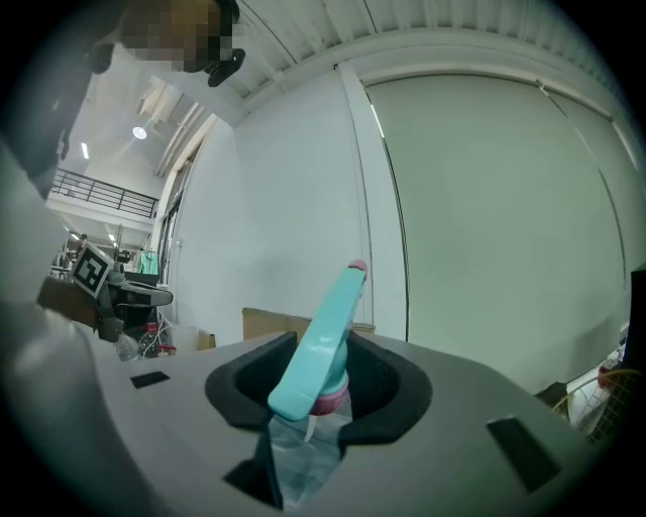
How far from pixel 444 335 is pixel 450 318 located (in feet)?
0.199

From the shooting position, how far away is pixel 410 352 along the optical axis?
0.215ft

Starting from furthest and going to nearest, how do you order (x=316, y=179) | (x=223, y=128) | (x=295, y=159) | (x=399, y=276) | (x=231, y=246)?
(x=223, y=128) → (x=231, y=246) → (x=295, y=159) → (x=316, y=179) → (x=399, y=276)

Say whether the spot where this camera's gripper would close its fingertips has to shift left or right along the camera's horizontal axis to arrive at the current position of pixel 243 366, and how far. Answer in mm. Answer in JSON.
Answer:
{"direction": "left", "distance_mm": 29}

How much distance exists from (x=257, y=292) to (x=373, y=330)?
20.87 inches

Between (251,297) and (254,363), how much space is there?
2.342 ft

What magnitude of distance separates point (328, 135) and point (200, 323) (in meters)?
1.516

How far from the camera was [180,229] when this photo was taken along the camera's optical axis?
4.866ft

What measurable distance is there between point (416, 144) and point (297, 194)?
1.925 feet

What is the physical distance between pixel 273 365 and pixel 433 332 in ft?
1.814

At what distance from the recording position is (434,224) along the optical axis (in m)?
0.460

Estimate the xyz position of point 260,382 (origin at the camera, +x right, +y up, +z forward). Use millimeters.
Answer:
(-34, -73, 69)

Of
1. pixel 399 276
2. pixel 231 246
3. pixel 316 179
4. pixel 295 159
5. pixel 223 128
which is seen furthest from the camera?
pixel 223 128

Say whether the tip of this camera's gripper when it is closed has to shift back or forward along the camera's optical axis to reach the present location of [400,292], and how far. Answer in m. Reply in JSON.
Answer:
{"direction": "forward", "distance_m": 0.299}

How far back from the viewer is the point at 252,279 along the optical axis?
70.9 cm

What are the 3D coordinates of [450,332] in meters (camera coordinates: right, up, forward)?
(0.433, -0.259, 0.381)

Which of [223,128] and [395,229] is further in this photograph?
[223,128]

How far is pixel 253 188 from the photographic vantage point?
82.2cm

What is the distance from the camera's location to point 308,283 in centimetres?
56.9

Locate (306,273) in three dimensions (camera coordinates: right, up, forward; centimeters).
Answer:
(-5.3, -7.1, 58.0)

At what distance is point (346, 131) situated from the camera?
0.603m

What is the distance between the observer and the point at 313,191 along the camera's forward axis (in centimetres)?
62.6

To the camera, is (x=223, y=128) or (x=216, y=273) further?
(x=223, y=128)

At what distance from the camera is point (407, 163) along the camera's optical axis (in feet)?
1.740

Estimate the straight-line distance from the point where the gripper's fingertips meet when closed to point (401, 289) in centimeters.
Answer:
38.8

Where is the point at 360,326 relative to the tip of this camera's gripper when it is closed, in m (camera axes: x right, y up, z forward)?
(0.131, -0.167, 0.326)

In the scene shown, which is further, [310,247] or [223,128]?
[223,128]
